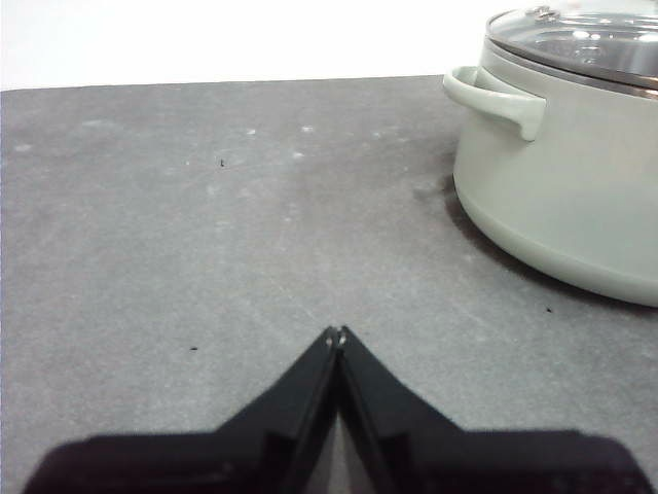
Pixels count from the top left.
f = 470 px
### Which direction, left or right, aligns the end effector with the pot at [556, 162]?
I'm going with right.

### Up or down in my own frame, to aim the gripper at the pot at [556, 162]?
It's up in the gripper's frame.

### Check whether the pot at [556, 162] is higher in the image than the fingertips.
Yes.

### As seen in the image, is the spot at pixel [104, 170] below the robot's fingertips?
No.

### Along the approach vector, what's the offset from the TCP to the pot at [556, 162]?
Roughly 14.9 cm.

